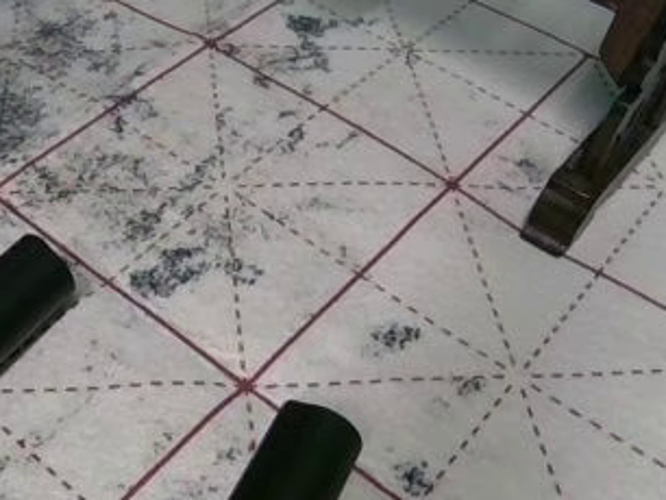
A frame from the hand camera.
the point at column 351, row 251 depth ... 25.0cm.
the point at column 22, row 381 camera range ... 20.3cm.
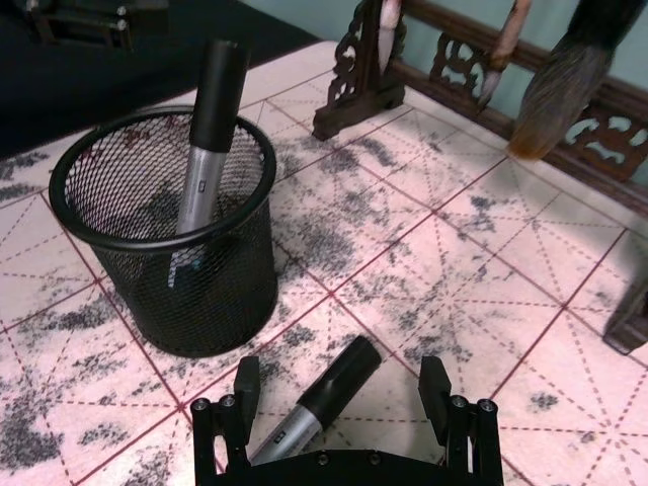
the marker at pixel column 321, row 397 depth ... 18.3cm.
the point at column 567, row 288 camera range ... 24.6cm.
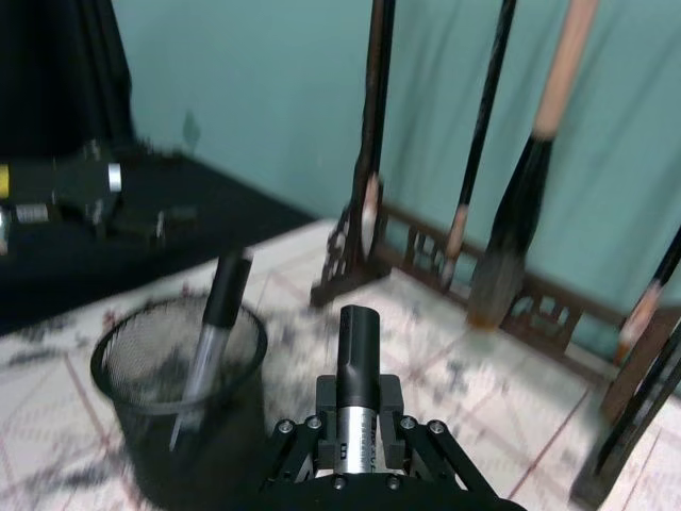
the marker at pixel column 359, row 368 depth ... 15.8cm.
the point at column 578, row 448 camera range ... 25.5cm.
